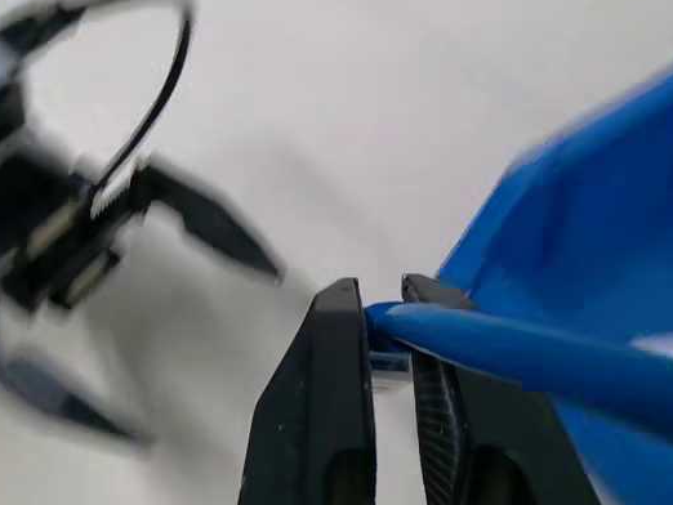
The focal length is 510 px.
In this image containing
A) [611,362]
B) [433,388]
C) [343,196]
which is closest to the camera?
[611,362]

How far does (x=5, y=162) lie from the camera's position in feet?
0.57

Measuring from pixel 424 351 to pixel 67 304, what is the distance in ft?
0.61

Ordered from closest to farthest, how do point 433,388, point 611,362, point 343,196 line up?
point 611,362
point 433,388
point 343,196

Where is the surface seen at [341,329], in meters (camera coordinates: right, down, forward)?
(0.001, 0.011, 0.074)

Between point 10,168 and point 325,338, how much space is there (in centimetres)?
16.0

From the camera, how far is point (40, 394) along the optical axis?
16.4 centimetres

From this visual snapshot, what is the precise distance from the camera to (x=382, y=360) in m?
0.09

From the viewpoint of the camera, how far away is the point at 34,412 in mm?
162

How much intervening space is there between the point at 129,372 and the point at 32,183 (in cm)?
10.2

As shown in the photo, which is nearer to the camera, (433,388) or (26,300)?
(433,388)

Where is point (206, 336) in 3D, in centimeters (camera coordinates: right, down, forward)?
(-6.3, 4.1, 24.6)

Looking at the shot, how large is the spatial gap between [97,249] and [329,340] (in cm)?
16.6

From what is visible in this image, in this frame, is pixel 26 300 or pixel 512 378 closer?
pixel 512 378

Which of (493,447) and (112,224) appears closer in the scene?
(493,447)

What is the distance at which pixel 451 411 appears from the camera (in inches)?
2.46

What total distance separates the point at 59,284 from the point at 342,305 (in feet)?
0.53

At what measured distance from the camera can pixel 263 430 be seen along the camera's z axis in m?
0.06

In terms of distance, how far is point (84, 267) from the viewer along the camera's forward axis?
0.674ft

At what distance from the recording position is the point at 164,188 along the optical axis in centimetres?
21.1

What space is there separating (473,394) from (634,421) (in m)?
0.02

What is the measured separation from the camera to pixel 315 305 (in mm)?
81

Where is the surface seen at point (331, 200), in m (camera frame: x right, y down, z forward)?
(-0.003, -0.031, 0.302)
